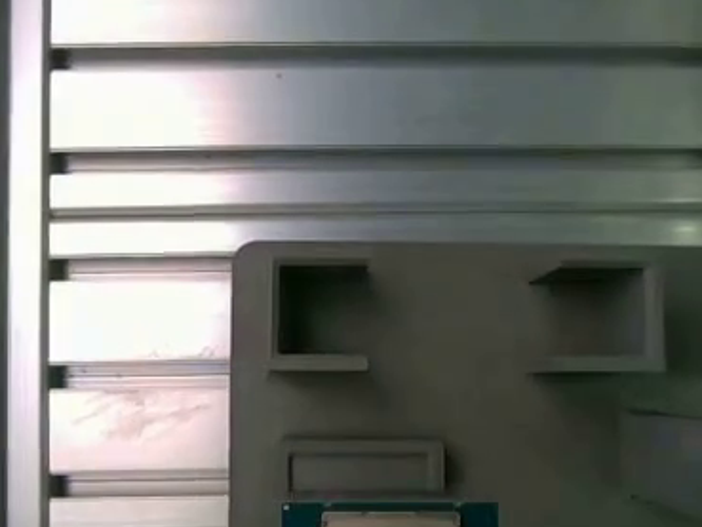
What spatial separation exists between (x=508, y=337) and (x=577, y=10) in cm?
12.9

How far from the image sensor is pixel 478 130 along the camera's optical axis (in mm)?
290

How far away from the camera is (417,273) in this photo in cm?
27.6

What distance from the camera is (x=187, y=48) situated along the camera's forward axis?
0.29 meters

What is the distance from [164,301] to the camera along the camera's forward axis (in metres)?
0.28

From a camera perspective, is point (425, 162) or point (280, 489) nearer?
point (280, 489)

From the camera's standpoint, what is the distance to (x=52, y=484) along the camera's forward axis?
268mm

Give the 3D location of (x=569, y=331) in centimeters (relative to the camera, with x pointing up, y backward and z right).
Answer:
(-2.5, -27.4, 8.0)

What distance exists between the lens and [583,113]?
0.29 m

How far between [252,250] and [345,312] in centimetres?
4.0

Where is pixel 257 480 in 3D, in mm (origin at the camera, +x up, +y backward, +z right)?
(-77, -263, -33)

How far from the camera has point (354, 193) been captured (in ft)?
0.94

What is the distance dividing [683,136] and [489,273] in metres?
0.09

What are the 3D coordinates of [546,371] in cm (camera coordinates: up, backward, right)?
(-3.8, -25.9, 6.8)

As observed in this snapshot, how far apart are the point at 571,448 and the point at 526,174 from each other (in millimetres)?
103

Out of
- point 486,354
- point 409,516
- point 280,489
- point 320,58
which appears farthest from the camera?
point 320,58

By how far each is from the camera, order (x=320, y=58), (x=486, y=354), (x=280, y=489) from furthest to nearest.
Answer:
(x=320, y=58), (x=486, y=354), (x=280, y=489)

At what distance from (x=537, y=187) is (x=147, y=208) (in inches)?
5.77

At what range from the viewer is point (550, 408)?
0.886 feet

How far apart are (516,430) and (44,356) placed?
0.17 metres

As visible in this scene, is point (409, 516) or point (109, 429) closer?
point (409, 516)

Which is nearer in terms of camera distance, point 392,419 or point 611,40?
point 392,419

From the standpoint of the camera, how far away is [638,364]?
9.23 inches
